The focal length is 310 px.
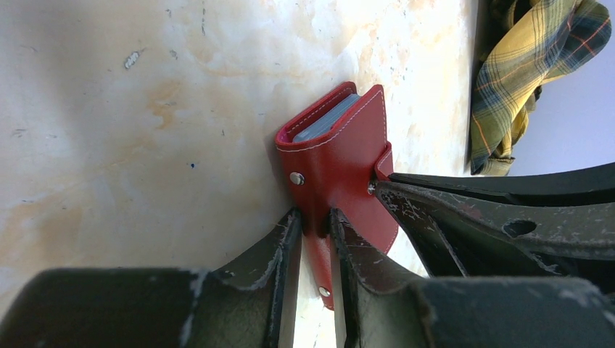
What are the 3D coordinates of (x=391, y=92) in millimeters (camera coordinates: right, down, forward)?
(55, -57, 217)

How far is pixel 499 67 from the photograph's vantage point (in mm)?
347

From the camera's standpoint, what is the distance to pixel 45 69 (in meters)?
0.074

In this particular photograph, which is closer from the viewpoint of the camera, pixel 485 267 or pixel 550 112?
pixel 485 267

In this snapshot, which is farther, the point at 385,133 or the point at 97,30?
the point at 385,133

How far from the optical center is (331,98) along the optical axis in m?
0.159

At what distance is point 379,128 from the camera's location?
0.172 metres

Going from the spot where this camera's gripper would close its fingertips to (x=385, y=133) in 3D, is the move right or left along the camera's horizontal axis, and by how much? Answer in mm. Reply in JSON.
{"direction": "right", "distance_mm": 42}

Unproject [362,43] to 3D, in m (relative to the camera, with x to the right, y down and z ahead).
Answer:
(0.029, -0.075, 0.179)

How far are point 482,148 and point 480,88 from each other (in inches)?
2.93

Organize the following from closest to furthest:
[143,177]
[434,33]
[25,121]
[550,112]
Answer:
[25,121]
[143,177]
[434,33]
[550,112]

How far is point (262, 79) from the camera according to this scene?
126 millimetres

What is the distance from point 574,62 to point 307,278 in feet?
1.434

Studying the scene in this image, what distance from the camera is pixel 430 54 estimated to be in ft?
0.862

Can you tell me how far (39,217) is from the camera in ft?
0.253

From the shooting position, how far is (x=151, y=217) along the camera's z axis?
99 mm

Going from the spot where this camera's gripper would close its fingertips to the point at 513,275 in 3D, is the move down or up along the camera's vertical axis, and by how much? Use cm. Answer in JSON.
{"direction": "down", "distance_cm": 1.8}

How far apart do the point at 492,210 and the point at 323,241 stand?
73 millimetres

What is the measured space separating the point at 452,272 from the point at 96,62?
153 millimetres

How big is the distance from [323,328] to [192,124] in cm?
14.7

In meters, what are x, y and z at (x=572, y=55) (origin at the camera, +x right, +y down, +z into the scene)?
(0.315, -0.144, 0.376)

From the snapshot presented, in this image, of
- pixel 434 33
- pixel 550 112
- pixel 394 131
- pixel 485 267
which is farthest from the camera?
pixel 550 112

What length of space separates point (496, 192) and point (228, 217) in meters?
0.105

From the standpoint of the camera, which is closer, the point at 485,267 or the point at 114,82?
the point at 114,82

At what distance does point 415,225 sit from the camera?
0.508ft

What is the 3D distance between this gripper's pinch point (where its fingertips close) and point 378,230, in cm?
6.2

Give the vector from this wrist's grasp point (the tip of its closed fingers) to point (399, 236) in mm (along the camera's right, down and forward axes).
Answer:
(74, 34, 117)
